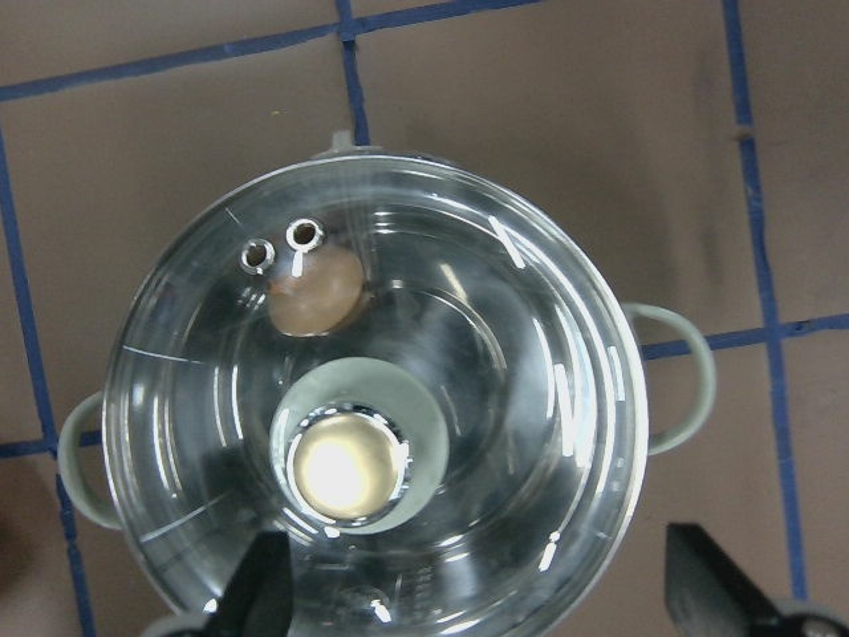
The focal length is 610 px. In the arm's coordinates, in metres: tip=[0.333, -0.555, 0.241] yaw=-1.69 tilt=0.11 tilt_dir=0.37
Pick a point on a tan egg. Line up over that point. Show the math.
Tan egg: at (308, 304)
Spot straight below the gripper: (466, 419)
Offset right in the image ≈ -0.085 m
Offset up in the image ≈ 0.067 m
Image right, in the arm's axes = (cos(yaw), sin(yaw)) = (cos(-1.69), sin(-1.69)) = (-0.119, -0.993)
Image up, in the arm's axes = (-sin(yaw), cos(yaw)) = (0.993, -0.119)
Move = offset right × image right + offset up × image up = -0.085 × (-0.119, -0.993) + 0.067 × (0.993, -0.119) = (0.077, 0.076) m
New position = tip + move = (0.333, -0.555) + (0.077, 0.076) = (0.410, -0.479) m
Length of the move = √(0.077² + 0.076²) = 0.108 m
Lined up already (within 0.02 m)? 0.108 ≥ 0.02, so no
